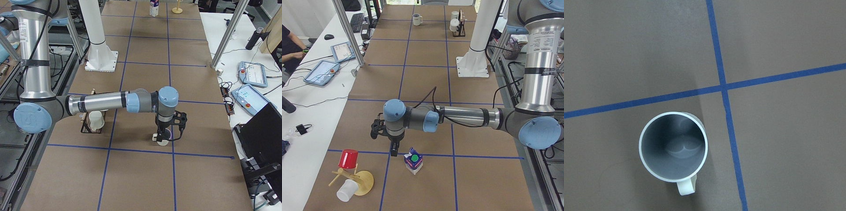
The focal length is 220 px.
Query: the depth at the tape crossing at pixel column 722, row 88?
Result: 14.2 inches.
Query: the depth at the cup at pixel column 674, row 147?
Result: 14.3 inches.
Query: the depth at the surface at column 713, row 74?
Result: 14.2 inches.
Query: the depth at the surface at column 572, row 181?
Result: 14.5 inches.
Query: the depth at the surface at column 774, row 105?
Result: 14.2 inches.
